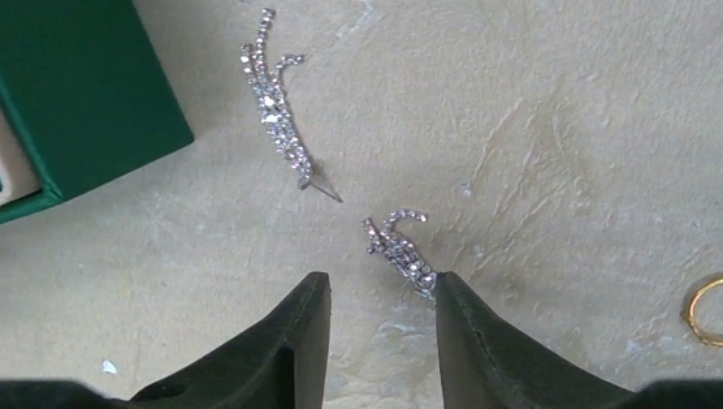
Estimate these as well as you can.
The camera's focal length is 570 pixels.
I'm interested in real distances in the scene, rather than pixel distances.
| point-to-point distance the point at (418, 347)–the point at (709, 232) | 9.1cm |
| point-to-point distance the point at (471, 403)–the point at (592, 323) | 9.5cm |
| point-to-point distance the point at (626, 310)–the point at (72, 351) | 18.9cm |
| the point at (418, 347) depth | 17.8cm |
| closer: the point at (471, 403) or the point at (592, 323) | The point at (471, 403) |
